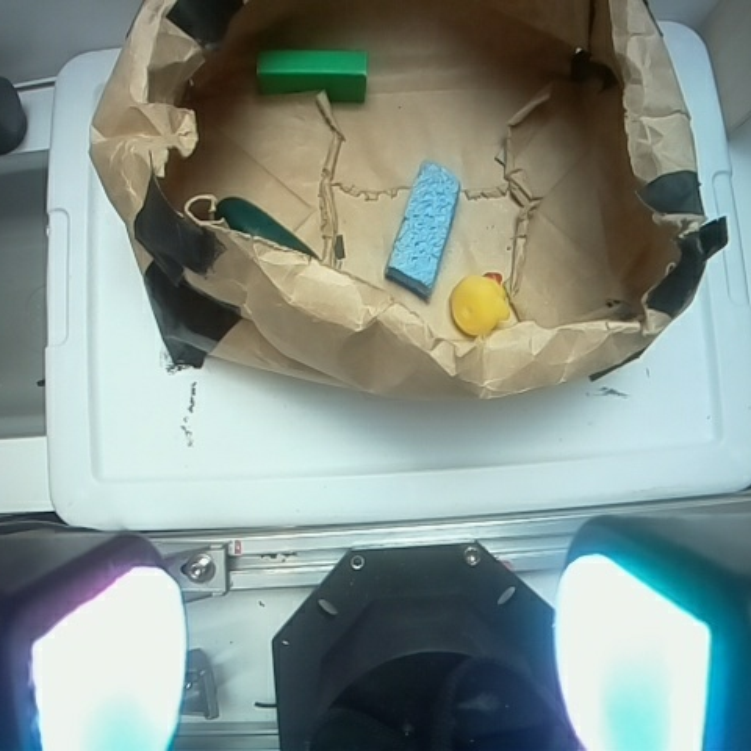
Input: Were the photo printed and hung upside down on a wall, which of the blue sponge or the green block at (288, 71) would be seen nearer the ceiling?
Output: the blue sponge
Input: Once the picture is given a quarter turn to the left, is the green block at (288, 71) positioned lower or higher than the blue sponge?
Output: lower
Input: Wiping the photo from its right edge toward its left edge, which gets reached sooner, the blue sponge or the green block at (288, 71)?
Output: the blue sponge
